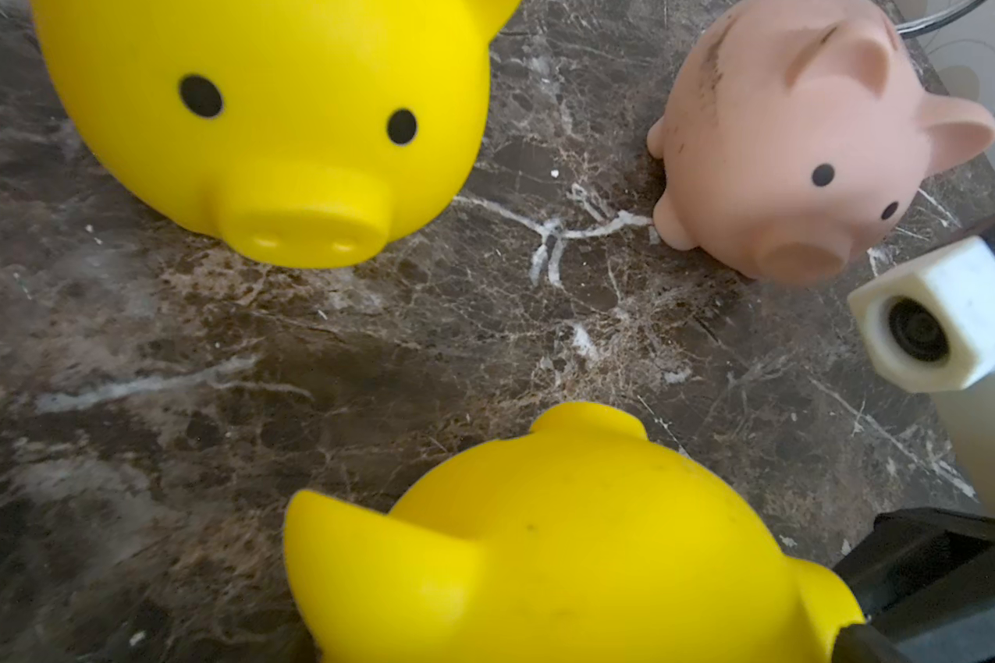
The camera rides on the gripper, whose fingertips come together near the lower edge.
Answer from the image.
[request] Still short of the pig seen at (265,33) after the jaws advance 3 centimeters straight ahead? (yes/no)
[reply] Yes.
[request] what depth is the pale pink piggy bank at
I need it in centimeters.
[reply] That's 18.5 centimeters.
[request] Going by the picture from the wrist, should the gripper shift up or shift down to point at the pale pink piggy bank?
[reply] Should be up.
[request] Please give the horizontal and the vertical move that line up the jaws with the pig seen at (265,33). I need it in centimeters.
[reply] 5.6 centimeters left and 9.5 centimeters up, then it's aligned.
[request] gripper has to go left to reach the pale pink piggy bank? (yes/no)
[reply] No.
